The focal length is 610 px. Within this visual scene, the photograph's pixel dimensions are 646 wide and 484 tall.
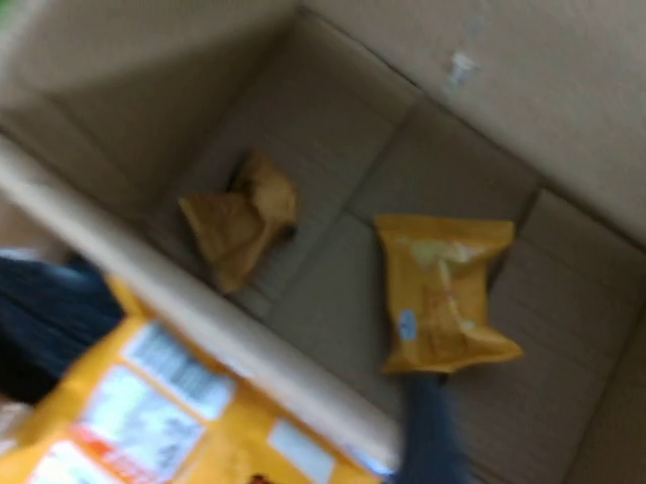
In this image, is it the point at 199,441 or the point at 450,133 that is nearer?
the point at 199,441

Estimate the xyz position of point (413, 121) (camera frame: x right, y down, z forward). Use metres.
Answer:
(0.054, -0.078, 0.357)

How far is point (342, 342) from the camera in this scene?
33.3 centimetres

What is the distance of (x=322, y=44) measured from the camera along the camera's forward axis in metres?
0.355

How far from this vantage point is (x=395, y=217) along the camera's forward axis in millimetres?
344

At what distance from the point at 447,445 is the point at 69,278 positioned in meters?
0.293

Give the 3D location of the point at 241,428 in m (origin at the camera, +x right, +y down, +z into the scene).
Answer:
(-0.036, 0.079, 0.279)

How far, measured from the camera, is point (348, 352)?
1.091 ft

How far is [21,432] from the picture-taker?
0.950 ft

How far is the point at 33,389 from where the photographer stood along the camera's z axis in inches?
12.65

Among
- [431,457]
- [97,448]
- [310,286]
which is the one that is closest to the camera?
[431,457]

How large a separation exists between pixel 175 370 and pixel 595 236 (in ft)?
0.813

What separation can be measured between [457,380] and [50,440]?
0.206 meters

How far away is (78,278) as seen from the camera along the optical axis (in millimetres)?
338

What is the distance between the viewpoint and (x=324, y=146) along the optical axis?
0.349 metres

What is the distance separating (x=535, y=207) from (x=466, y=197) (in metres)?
0.041

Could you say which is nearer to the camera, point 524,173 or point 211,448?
point 211,448
